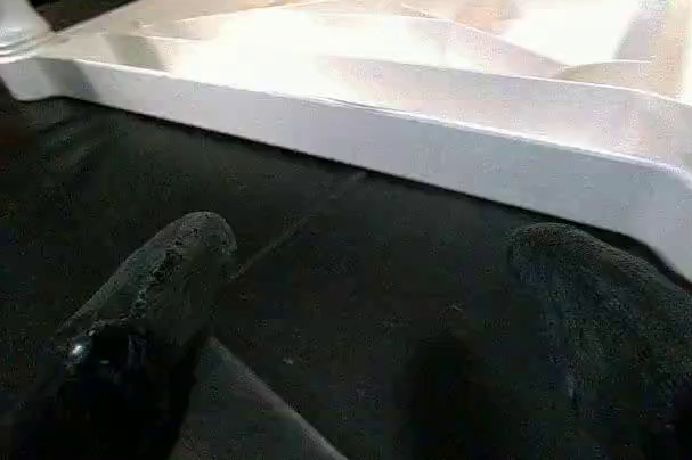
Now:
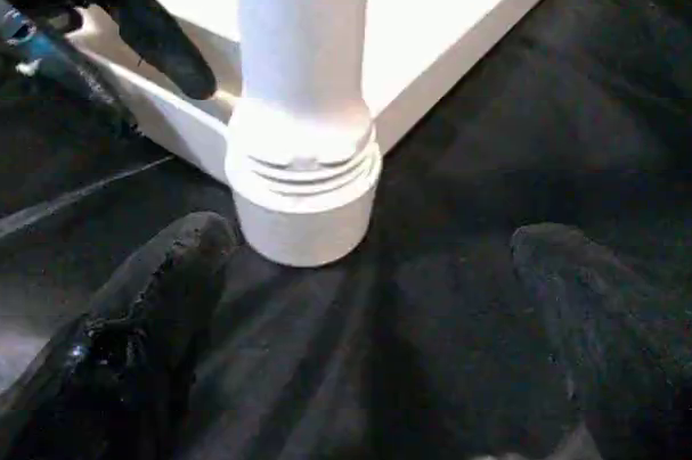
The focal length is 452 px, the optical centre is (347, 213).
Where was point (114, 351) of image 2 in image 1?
on the gripper
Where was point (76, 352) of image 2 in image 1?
on the gripper
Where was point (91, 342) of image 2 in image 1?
on the gripper
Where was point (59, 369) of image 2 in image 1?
on the gripper
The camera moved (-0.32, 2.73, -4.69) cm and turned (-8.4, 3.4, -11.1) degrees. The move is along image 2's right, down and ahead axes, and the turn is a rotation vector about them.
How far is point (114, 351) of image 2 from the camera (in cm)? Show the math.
Match in image 1: it moves with the camera, so can't triangulate
Depth ≈ 6.4 cm
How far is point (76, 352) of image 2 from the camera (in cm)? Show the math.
Match in image 1: it moves with the camera, so can't triangulate
Depth ≈ 6.0 cm
